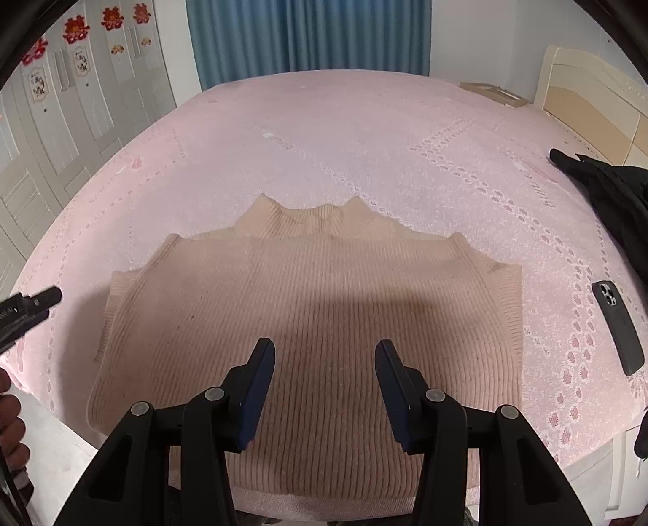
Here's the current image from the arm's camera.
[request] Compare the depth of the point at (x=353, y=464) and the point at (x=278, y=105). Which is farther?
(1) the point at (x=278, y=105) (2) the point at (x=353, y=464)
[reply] (1)
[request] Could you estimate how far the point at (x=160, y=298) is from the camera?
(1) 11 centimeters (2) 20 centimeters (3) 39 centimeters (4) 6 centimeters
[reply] (2)
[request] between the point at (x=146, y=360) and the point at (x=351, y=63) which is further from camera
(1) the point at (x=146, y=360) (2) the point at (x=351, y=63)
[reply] (2)
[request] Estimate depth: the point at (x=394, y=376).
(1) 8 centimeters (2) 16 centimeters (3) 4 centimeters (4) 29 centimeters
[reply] (1)
